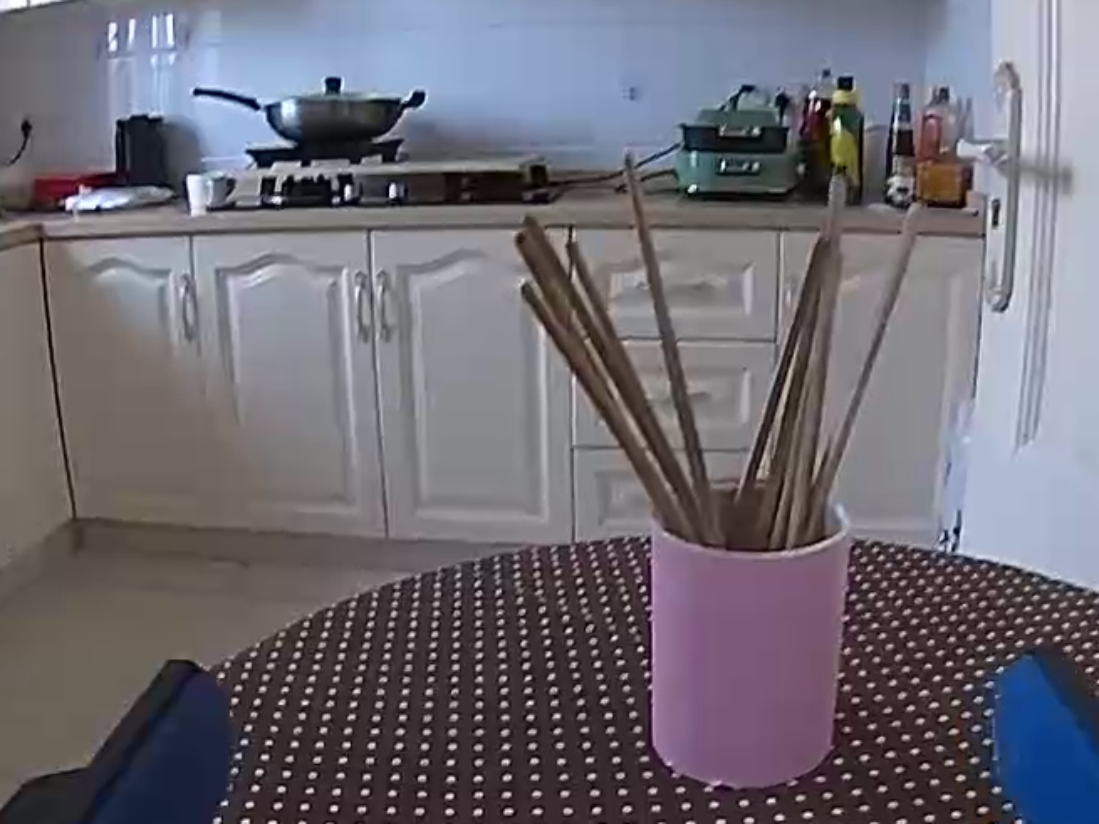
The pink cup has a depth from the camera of 389mm.
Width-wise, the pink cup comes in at 76mm.
